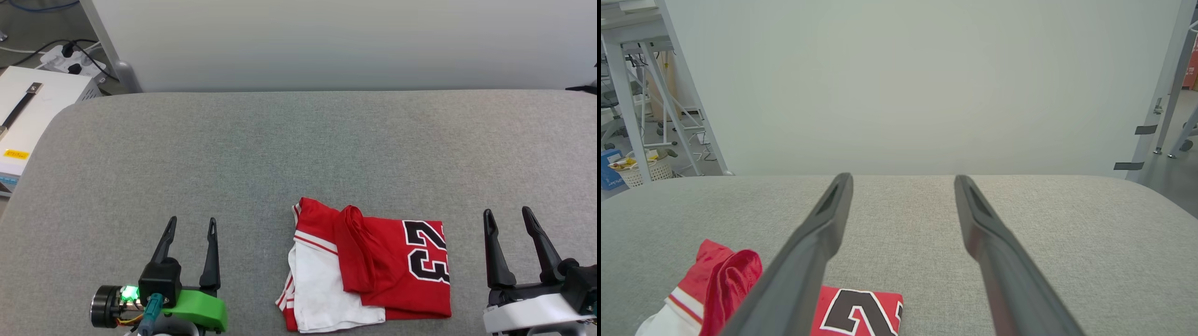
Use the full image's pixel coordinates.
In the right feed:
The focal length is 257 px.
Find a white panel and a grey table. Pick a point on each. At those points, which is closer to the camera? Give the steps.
White panel: pixel (926, 74), depth ≈ 60.8 cm
Grey table: pixel (1083, 243), depth ≈ 29.6 cm
Depths: 29.6 < 60.8
Closer to the camera: grey table
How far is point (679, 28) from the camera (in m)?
0.691
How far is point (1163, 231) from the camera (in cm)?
30.5
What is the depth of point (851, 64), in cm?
63.3
